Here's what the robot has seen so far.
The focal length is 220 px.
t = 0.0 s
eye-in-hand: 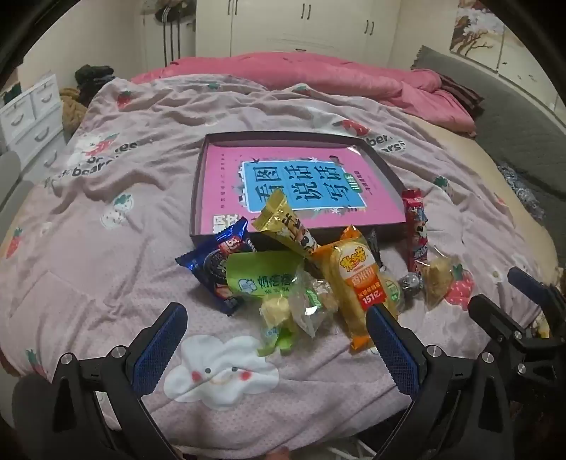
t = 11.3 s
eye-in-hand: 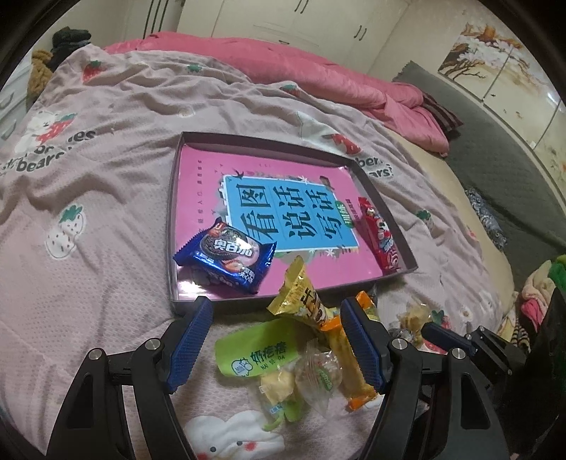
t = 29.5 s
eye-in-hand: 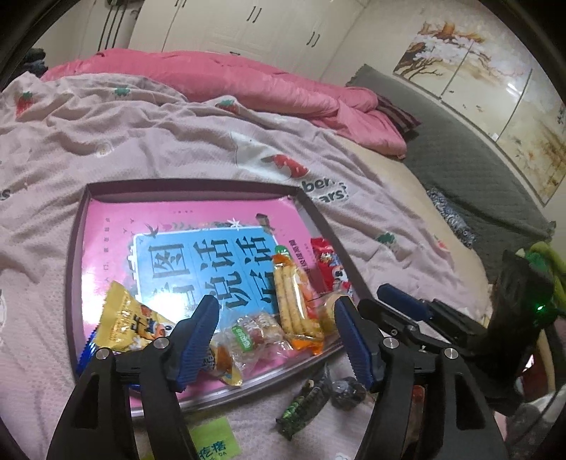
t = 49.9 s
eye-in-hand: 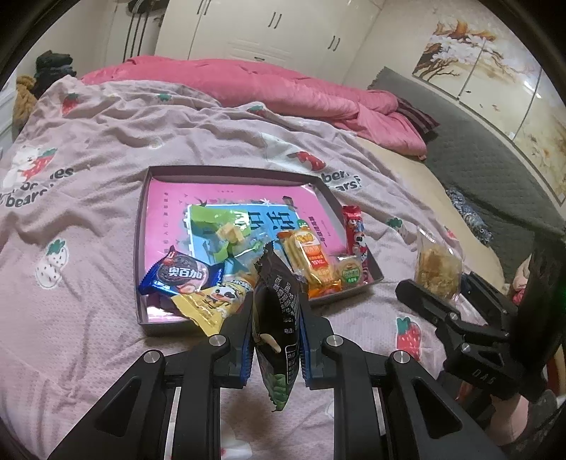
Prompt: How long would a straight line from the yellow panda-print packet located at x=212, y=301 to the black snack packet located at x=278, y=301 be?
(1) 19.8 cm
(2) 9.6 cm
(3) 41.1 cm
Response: 2

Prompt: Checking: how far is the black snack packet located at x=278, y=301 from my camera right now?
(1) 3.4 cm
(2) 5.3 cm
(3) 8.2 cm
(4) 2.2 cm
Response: 3

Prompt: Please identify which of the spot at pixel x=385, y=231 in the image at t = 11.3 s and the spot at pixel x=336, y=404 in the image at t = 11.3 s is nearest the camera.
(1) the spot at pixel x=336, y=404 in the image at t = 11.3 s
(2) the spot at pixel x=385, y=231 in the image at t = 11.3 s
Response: 1

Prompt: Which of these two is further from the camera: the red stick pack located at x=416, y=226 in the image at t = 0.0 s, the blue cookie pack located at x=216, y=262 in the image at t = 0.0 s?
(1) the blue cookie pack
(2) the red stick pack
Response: 2

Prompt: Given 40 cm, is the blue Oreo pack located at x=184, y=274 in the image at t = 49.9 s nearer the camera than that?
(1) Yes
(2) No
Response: 1

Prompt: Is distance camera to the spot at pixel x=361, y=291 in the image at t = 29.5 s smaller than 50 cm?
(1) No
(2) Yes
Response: 2

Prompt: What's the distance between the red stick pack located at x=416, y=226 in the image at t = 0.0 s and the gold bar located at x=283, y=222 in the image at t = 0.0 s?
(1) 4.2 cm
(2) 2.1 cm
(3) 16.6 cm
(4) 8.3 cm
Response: 3

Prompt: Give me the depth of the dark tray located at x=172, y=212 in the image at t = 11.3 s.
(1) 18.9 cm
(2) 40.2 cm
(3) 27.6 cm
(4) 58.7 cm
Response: 1

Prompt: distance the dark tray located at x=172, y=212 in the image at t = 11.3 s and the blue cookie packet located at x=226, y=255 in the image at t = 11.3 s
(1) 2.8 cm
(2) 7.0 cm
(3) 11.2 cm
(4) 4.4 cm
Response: 2

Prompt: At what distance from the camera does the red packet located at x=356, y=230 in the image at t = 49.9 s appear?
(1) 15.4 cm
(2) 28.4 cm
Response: 2

